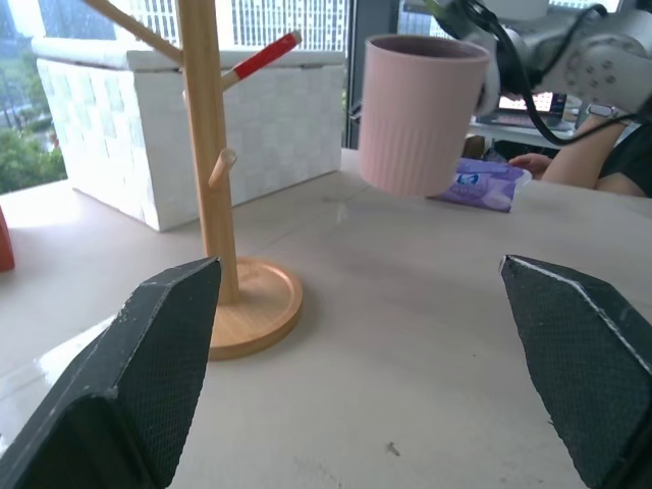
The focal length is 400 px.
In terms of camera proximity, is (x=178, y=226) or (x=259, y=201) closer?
(x=178, y=226)

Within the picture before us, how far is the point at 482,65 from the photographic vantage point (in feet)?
0.80

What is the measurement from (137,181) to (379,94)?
0.975 ft

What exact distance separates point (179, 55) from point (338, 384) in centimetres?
21.7

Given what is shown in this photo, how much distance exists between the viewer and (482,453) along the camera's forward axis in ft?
0.70

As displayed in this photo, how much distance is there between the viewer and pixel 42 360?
0.27 m

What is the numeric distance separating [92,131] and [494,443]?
49.6cm

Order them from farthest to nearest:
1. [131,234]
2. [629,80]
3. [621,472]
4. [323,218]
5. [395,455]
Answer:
[323,218] > [131,234] > [629,80] > [395,455] > [621,472]

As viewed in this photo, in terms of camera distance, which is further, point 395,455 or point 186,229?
point 186,229

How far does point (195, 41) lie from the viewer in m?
0.22

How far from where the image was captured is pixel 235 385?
25.5 centimetres

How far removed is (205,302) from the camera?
8.8cm

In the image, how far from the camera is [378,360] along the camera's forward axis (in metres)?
0.28

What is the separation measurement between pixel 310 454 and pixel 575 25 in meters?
0.34

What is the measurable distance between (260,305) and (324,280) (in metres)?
0.07

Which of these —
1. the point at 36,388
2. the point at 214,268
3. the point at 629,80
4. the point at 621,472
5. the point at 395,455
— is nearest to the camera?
the point at 621,472

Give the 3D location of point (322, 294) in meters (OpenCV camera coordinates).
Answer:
(-0.003, 0.042, 0.348)

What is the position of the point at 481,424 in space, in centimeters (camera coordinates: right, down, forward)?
(9.0, 10.4, 23.2)

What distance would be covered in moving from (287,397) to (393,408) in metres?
0.07

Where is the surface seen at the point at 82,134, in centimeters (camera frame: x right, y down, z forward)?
(-29.4, -13.4, 47.9)

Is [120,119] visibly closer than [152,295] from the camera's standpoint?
No

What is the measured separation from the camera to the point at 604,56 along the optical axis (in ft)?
0.92

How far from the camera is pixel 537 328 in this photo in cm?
8.5
